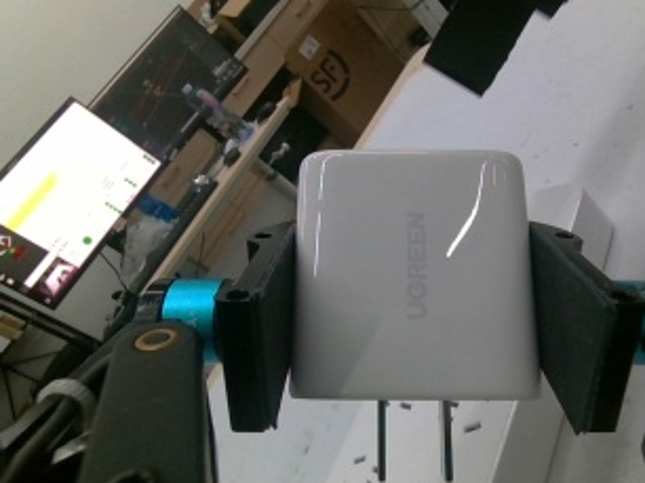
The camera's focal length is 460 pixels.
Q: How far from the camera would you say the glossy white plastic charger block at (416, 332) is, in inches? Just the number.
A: 2.9
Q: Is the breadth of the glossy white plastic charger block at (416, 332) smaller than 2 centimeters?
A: no
